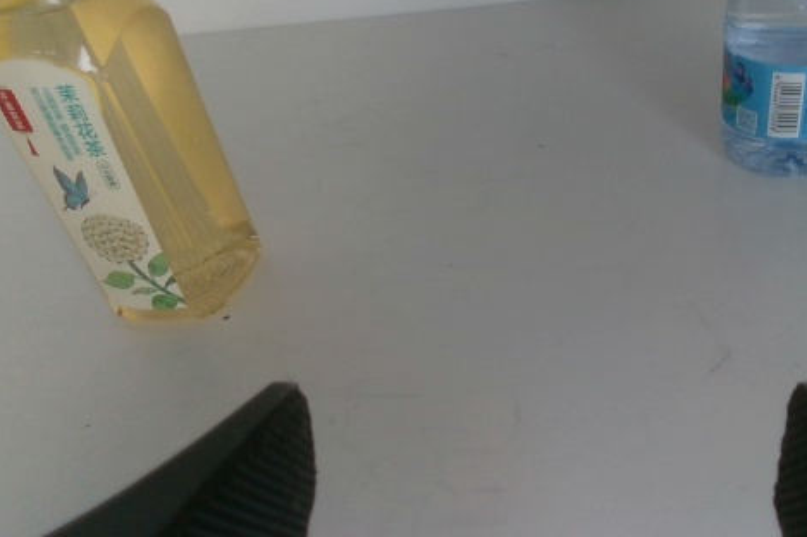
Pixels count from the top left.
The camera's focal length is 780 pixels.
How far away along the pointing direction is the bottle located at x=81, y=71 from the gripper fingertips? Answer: 17.4 cm
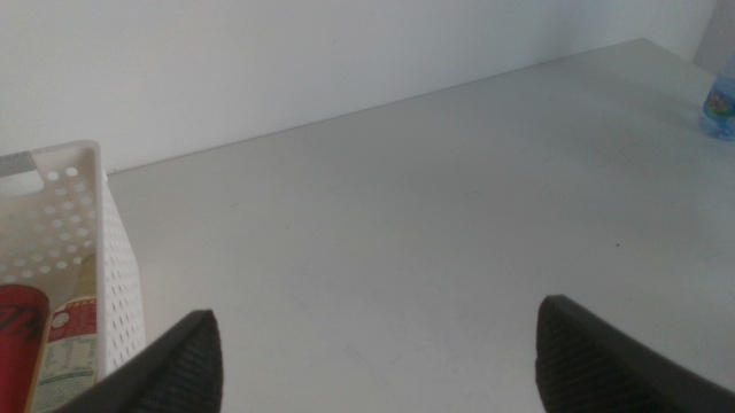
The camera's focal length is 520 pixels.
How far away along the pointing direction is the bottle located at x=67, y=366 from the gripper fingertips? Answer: 18.2 cm
